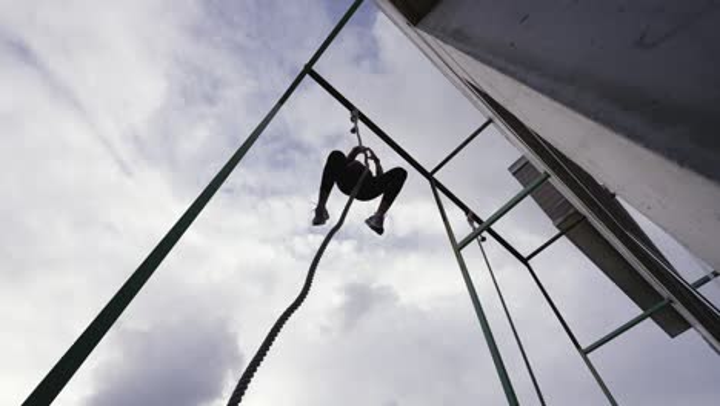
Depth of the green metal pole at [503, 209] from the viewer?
3.07 meters

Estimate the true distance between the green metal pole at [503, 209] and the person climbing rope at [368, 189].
1.03 meters

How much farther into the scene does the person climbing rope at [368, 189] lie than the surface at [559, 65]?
2.06 meters

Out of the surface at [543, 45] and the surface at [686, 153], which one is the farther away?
The surface at [543, 45]

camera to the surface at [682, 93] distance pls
1.24 meters

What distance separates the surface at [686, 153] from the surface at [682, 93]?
0.16 meters

